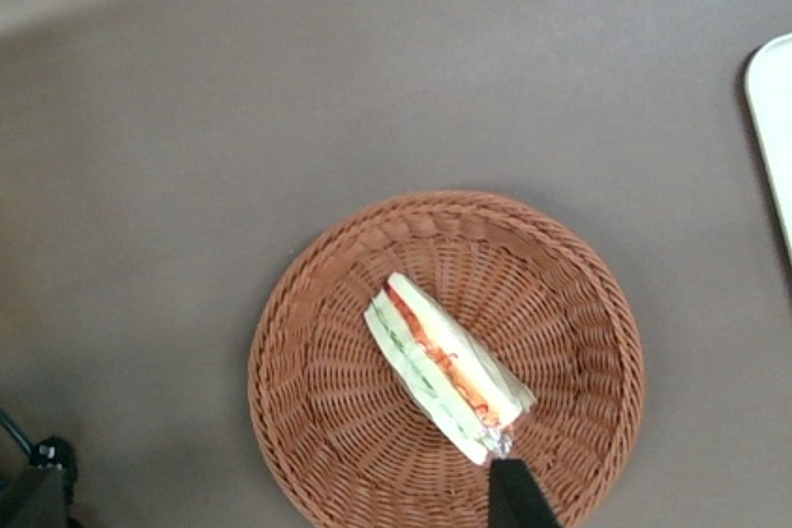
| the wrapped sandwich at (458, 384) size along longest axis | 0.139 meters. |
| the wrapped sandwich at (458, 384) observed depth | 0.489 meters. |
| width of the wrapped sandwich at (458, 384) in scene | 0.059 meters. |
